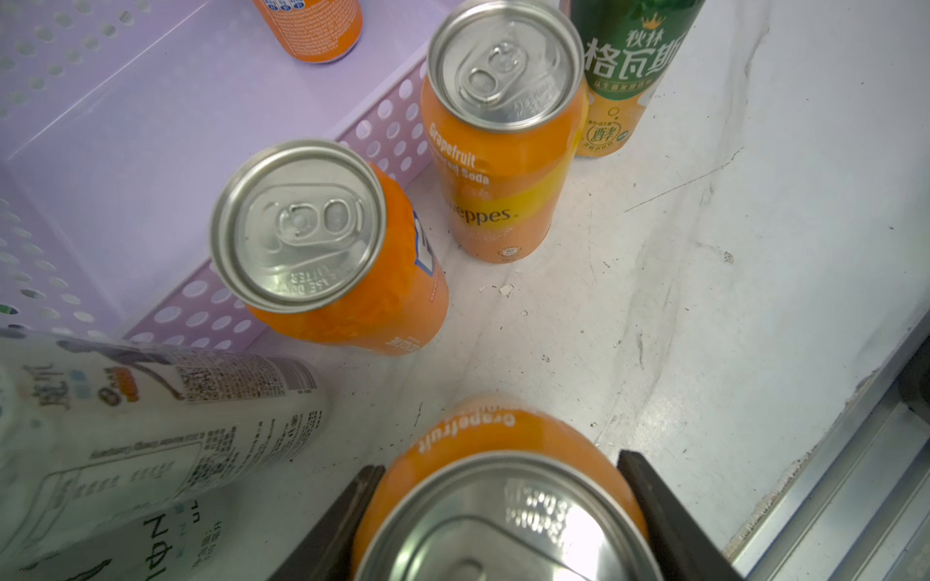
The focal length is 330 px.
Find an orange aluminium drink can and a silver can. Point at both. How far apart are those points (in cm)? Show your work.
Orange aluminium drink can: pixel (321, 251), depth ≈ 9.5 cm
Silver can: pixel (550, 515), depth ≈ 5.9 cm
Offset across the image ≈ 7.7 cm
Depth offset = 9.5 - 5.9 = 3.6 cm
Total distance = √(offset across the image² + depth offset²) = √(7.7² + 3.6²) = 8.5 cm
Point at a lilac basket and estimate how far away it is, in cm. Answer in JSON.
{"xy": [147, 91], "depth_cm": 23.7}
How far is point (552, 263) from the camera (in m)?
0.210
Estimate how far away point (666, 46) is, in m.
0.147
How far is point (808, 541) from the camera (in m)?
0.179
